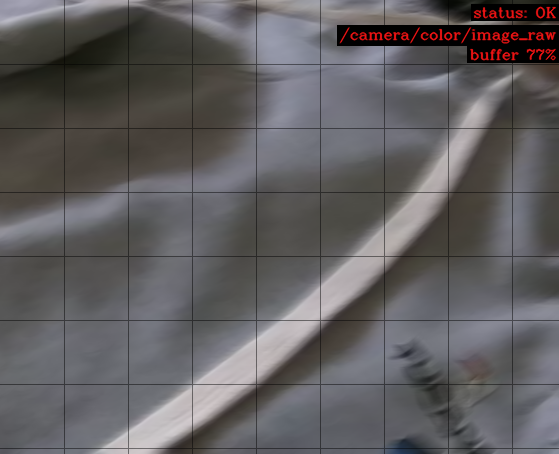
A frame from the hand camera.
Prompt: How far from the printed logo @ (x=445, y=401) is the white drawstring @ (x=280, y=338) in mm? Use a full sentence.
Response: Measured in 3D, the distance from the white drawstring @ (x=280, y=338) to the printed logo @ (x=445, y=401) is 58 millimeters.

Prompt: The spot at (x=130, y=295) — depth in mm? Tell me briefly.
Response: The spot at (x=130, y=295) is at a depth of 174 millimeters.

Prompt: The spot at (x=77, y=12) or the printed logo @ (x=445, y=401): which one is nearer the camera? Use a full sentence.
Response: Of the spot at (x=77, y=12) and the printed logo @ (x=445, y=401), the one in front from the camera's view is the printed logo @ (x=445, y=401).

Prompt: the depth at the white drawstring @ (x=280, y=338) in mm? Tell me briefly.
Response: The white drawstring @ (x=280, y=338) is at a depth of 178 millimeters.

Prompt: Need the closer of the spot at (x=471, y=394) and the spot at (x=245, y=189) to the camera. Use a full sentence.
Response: Comparing the spot at (x=471, y=394) with the spot at (x=245, y=189), the nearer to the camera is the spot at (x=471, y=394).

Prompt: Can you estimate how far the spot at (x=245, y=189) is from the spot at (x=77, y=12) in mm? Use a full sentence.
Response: distance from the spot at (x=77, y=12) to the spot at (x=245, y=189) is roughly 99 millimeters

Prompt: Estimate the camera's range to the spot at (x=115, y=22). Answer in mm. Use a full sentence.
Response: In camera coordinates, the spot at (x=115, y=22) has a depth of 230 millimeters.

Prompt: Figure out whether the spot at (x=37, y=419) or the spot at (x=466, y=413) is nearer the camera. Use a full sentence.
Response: Between the spot at (x=466, y=413) and the spot at (x=37, y=419), the one closer to the camera is the spot at (x=37, y=419).

